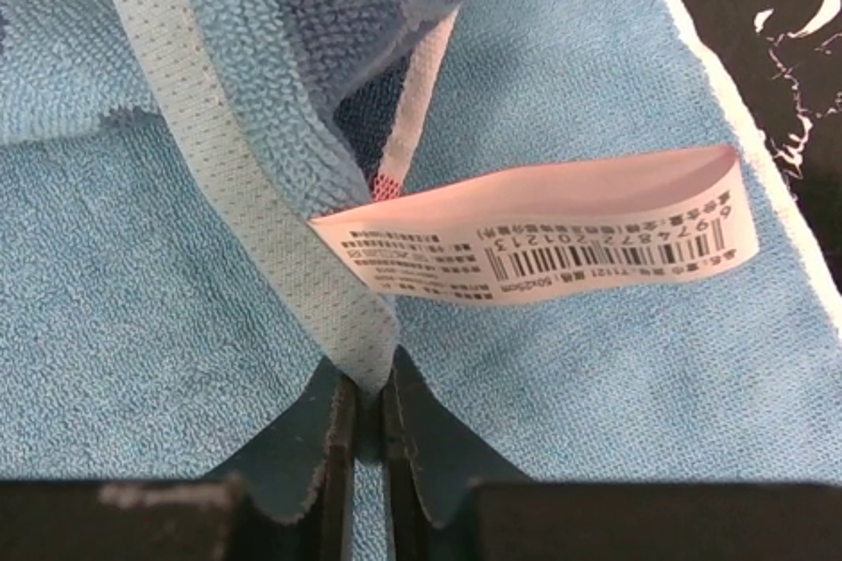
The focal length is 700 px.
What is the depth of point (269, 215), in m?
0.112
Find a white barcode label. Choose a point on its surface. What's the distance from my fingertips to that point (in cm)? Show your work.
Where the fingertips would meet: pixel (367, 362), depth ≈ 14.9 cm
White barcode label: pixel (549, 237), depth ≈ 8.9 cm
Forward = object depth − fingertip depth = 8.9 − 14.9 = -6.0 cm
Right of the fingertips ≈ 2.4 cm
Down from the fingertips ≈ -2.4 cm
Straight-line distance = √(forward² + right² + down²) = √((-6.0)² + 2.4² + (-2.4)²) = 6.9 cm
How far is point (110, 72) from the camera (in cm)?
11.9
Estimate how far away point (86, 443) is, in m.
0.160
